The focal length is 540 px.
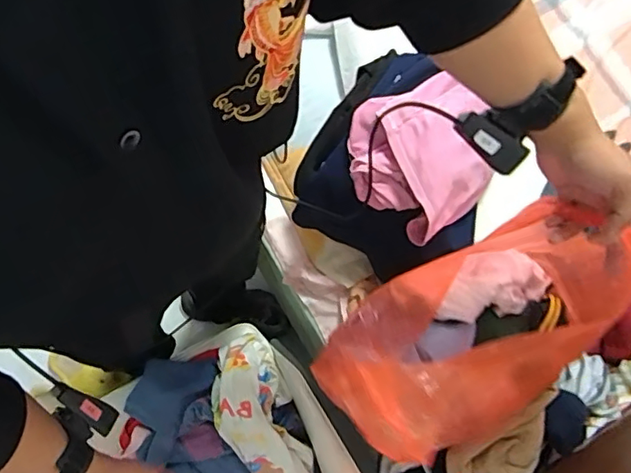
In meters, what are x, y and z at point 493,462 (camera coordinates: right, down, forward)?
(0.244, 0.311, 0.745)

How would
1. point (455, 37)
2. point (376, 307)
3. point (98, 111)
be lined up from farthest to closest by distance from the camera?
point (376, 307), point (455, 37), point (98, 111)

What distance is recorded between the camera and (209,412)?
2.715 feet

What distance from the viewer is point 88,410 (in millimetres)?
511

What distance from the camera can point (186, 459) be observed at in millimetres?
832

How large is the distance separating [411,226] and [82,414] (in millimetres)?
495

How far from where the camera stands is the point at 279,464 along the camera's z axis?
80.9 cm

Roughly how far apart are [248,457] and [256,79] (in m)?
0.690

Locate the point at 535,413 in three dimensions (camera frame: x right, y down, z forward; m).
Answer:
(0.311, 0.252, 0.778)

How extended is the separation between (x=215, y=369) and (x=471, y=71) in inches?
24.05

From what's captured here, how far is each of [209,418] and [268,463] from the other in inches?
4.52

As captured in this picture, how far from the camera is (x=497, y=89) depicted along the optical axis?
0.497 meters

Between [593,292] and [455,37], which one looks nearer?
[455,37]

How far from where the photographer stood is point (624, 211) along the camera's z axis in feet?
1.620

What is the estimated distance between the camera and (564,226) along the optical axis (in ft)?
1.804

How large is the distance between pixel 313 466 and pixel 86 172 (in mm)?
715

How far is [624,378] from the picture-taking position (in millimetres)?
927

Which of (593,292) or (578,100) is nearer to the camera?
(578,100)

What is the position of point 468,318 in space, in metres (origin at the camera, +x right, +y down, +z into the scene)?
(0.201, 0.110, 0.722)

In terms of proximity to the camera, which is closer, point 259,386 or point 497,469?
point 497,469

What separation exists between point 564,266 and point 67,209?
0.662 meters

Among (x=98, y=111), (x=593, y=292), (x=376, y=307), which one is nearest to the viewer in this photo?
(x=98, y=111)

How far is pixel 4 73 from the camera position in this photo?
180 mm
